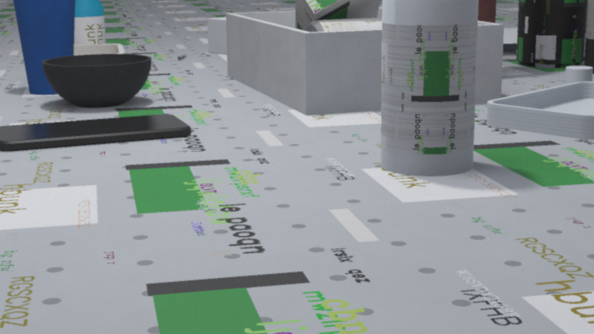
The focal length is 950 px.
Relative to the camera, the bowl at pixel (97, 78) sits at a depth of 897 mm.
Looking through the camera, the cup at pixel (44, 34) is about 998 mm away.
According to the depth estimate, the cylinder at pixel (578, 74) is 1013 mm from the camera.
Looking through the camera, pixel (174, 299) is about 419 mm away.
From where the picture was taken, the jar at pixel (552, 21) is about 1164 mm away.
